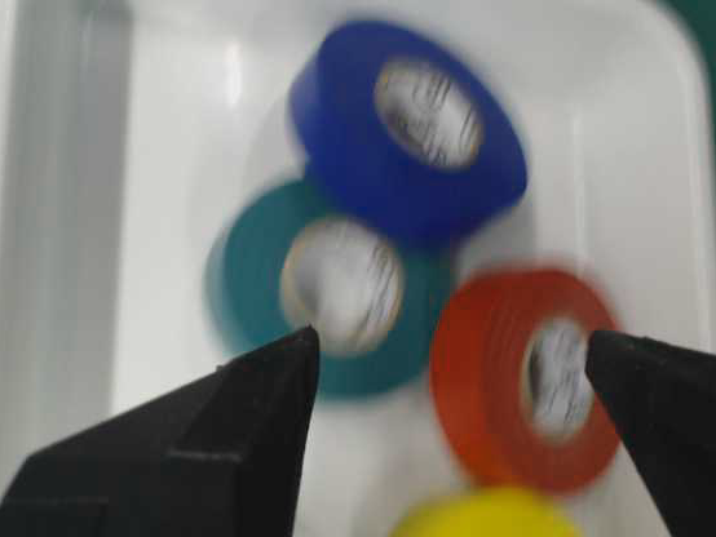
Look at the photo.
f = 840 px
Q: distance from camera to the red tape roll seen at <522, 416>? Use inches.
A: Close to 9.4 inches.
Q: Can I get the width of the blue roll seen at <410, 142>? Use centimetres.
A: Around 6.6 centimetres across.
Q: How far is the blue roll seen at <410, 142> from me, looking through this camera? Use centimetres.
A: The camera is 23.2 centimetres from the blue roll seen at <410, 142>.
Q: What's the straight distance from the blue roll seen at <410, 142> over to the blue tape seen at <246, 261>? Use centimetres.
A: Straight line: 5.6 centimetres.
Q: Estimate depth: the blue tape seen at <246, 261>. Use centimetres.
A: The blue tape seen at <246, 261> sits about 22.8 centimetres away.
